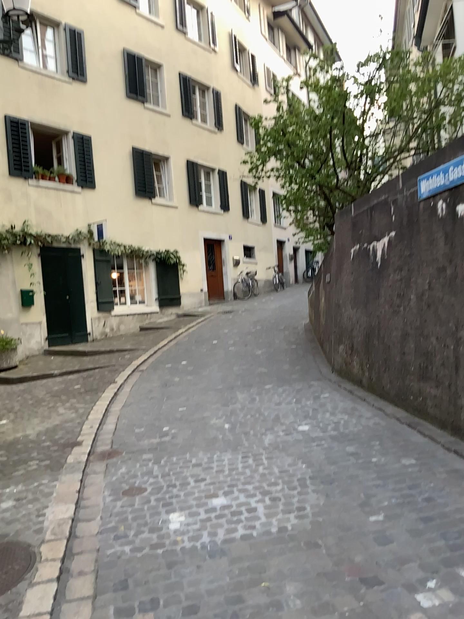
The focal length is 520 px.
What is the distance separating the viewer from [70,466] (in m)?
4.15

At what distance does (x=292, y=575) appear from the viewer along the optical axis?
7.95ft

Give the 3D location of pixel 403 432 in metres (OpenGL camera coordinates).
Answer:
(1.41, -1.03, -4.25)

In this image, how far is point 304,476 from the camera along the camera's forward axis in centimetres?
356

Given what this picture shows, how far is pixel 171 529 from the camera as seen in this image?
2.99 metres

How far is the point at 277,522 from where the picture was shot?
2.95 metres

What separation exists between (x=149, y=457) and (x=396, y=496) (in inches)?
79.3

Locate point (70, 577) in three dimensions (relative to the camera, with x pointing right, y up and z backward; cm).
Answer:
(-82, -136, -259)

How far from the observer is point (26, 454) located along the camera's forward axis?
14.6 ft

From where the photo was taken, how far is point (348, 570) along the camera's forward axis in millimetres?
2416

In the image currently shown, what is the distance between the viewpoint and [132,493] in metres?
3.56

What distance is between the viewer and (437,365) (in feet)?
14.2

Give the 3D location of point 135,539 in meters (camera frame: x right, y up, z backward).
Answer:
(-0.55, -1.31, -2.92)

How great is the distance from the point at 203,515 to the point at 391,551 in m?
1.13
